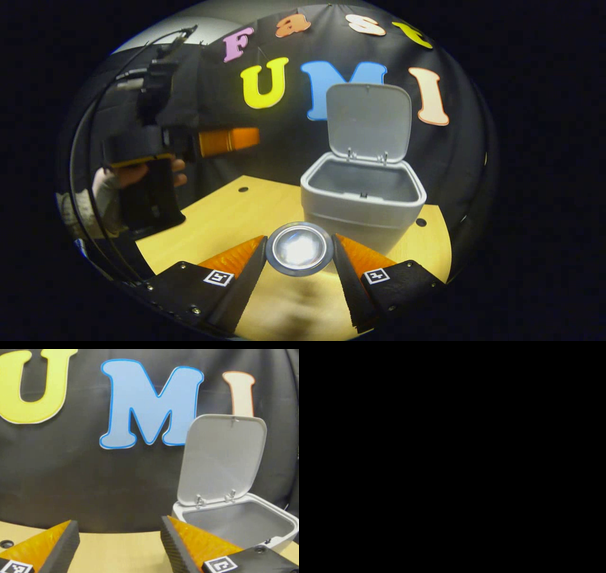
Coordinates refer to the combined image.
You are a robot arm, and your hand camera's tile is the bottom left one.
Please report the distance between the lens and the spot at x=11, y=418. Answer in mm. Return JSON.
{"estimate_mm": 469}

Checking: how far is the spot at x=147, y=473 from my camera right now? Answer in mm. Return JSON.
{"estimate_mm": 634}

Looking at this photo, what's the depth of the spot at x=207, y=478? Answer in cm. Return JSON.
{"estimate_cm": 37.9}

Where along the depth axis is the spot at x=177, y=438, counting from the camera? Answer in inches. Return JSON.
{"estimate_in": 24.5}

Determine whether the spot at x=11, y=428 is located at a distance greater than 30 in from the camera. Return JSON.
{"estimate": false}

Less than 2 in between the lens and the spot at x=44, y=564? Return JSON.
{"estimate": false}

